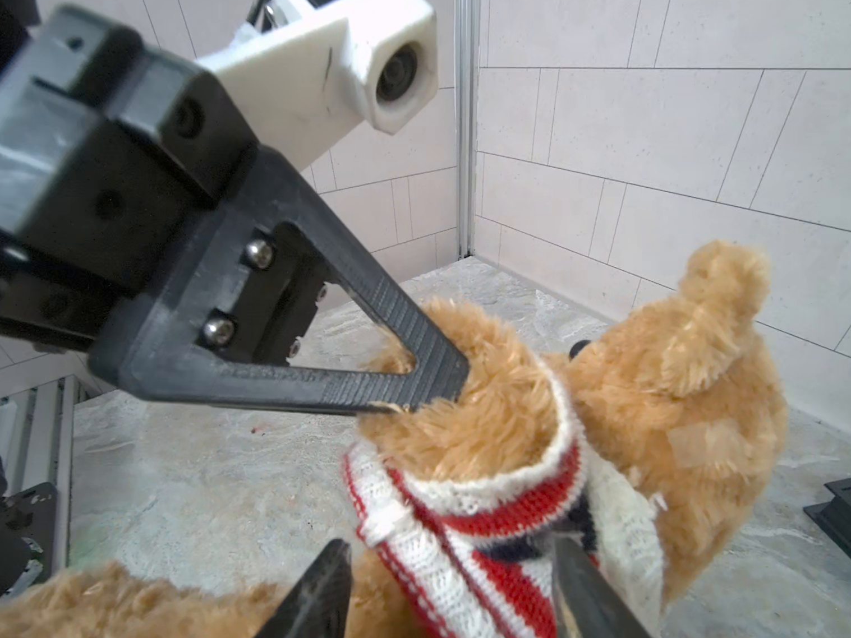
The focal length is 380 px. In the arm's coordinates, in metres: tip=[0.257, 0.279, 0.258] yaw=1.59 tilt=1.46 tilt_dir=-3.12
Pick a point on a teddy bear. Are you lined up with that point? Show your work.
Teddy bear: at (617, 446)
Where the gripper would land, going straight down: (438, 561)
Gap right in the image ≈ 0.058 m
Gap up in the image ≈ 0.033 m
Image right, in the arm's axes = (cos(yaw), sin(yaw)) = (cos(1.59), sin(1.59)) = (-0.019, 1.000)
Image up, in the arm's axes = (-sin(yaw), cos(yaw)) = (-1.000, -0.019)
Move = gap right × image right + gap up × image up = 0.058 × (-0.019, 1.000) + 0.033 × (-1.000, -0.019) = (-0.034, 0.057) m
New position = tip + move = (0.257, 0.279) + (-0.034, 0.057) = (0.223, 0.336) m
Length of the move = √((-0.034)² + 0.057²) = 0.066 m
Lined up (within 0.02 m)? 0.066 ≥ 0.02, so no
